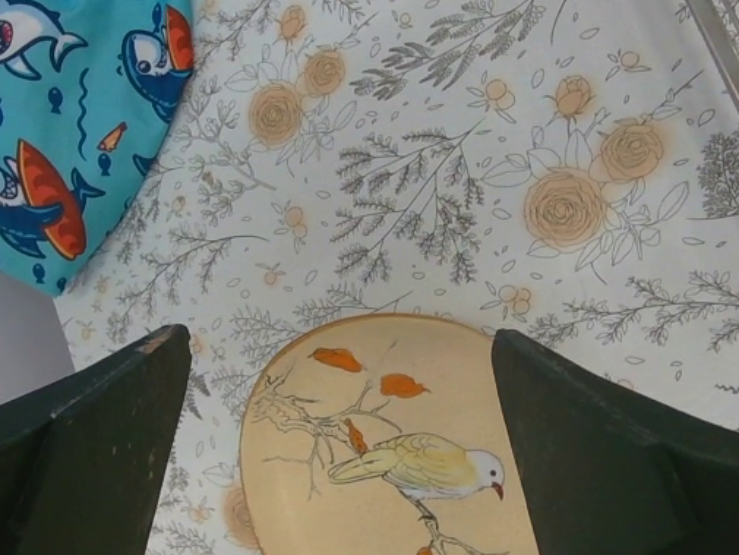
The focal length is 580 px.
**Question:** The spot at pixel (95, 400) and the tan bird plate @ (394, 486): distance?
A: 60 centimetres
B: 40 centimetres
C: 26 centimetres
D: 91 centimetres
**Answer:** C

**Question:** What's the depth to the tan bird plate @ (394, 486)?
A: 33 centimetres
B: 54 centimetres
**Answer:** A

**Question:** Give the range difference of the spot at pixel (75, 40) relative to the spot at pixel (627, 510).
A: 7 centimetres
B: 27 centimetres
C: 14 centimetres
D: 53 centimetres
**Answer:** B

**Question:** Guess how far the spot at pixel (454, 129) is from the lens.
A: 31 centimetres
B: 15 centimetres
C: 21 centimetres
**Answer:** A

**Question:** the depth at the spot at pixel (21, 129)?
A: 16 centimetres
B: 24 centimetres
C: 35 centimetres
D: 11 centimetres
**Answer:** C

